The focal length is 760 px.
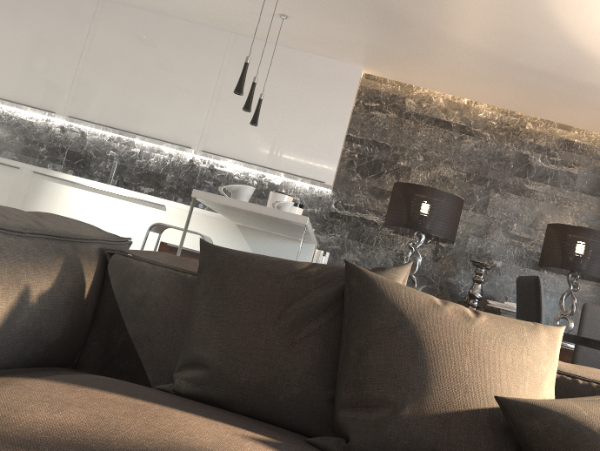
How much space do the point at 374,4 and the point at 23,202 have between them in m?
3.06

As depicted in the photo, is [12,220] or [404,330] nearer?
[404,330]

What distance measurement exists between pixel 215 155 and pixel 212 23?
108 cm

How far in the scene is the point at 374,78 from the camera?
6.64 metres

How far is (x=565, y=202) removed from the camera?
6.49 meters

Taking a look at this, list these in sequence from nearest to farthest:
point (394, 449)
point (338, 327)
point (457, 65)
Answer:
point (394, 449) < point (338, 327) < point (457, 65)

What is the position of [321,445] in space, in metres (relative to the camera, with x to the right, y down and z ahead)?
(0.04, 0.38, 1.36)

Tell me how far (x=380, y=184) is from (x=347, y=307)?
5.09m

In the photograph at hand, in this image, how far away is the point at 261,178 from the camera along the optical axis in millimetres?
6589

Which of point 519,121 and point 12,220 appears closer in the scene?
point 12,220

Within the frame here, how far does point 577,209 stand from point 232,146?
3005 millimetres

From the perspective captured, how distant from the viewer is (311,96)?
629 centimetres

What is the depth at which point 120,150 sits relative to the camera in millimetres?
6654

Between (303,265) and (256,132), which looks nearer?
(303,265)

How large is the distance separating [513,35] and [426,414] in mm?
3859

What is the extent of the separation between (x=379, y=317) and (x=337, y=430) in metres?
0.22

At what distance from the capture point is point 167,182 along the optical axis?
6.62 meters

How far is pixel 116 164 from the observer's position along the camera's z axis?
645 centimetres

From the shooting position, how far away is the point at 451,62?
18.2ft

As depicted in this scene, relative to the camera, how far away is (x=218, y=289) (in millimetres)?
1615

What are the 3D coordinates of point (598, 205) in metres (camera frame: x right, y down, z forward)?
(2.59, -0.17, 6.48)

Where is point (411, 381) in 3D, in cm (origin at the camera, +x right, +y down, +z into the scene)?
(20, 28, 138)

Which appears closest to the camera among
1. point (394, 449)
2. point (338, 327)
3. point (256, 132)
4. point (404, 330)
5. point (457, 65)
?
point (394, 449)
